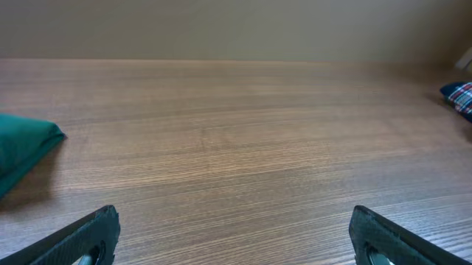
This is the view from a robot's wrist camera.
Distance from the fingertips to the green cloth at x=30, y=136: 31.4 cm.
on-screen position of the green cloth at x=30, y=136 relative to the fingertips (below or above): Above.
